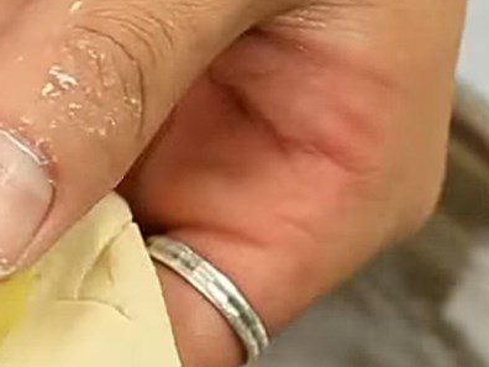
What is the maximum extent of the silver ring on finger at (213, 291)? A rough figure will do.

about 2 cm

